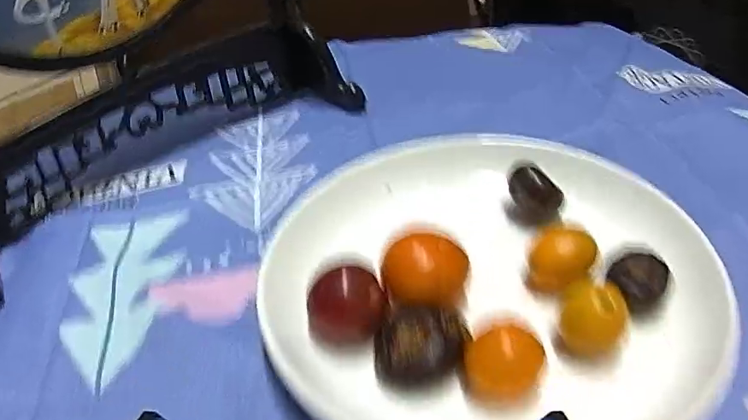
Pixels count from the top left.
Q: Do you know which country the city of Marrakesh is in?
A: Morocco
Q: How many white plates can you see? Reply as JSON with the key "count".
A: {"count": 1}
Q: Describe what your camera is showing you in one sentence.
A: Small round orange, yellow, red and dark brown fruit-like items sit on a white plate on a blue patterned tablecloth, with a dark stand at the upper left.
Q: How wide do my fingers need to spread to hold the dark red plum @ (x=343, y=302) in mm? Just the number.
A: 37
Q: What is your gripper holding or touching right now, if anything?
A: My gripper doesn't appear to be holding or touching anything.
